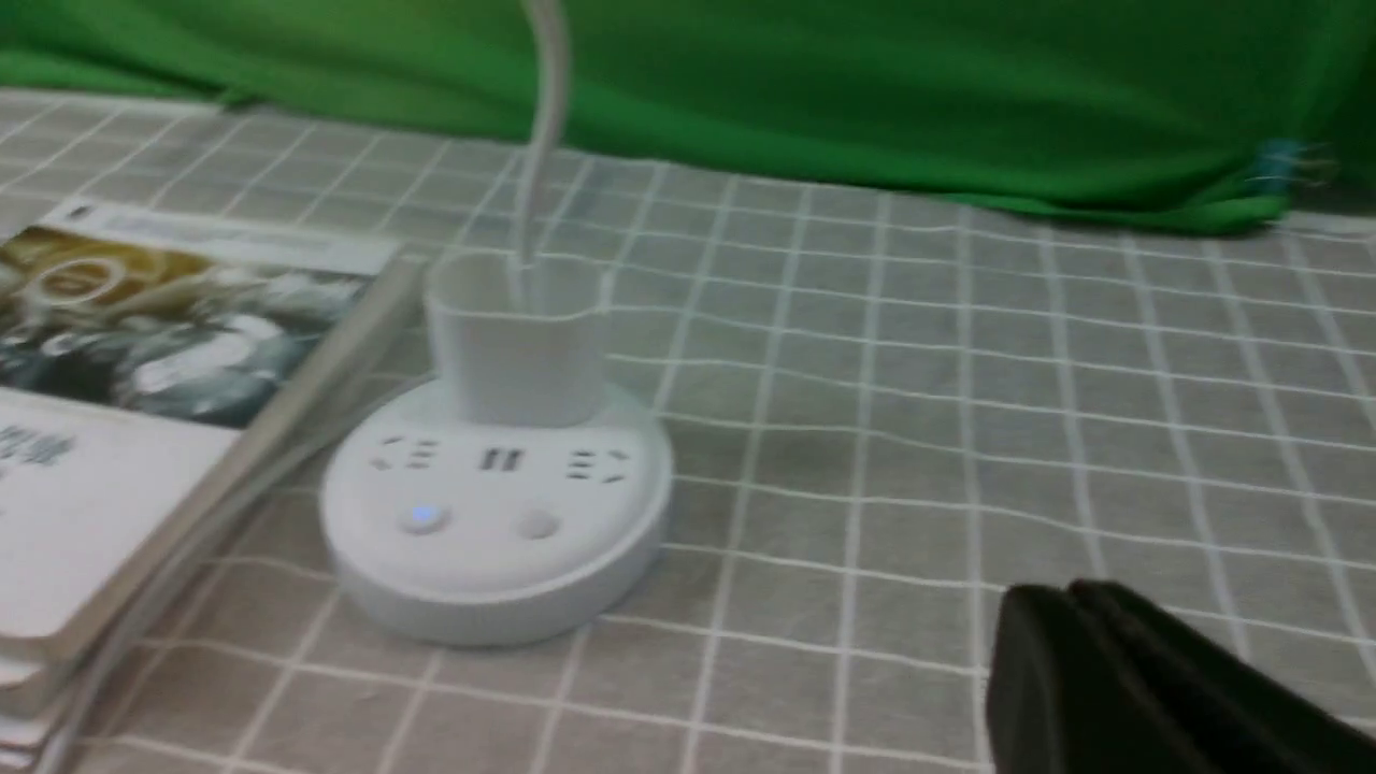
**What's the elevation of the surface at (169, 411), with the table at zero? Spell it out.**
four centimetres

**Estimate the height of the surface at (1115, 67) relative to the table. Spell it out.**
nine centimetres

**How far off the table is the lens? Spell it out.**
thirty centimetres

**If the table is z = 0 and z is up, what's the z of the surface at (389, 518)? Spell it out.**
three centimetres

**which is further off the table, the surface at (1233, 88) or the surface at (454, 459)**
the surface at (1233, 88)

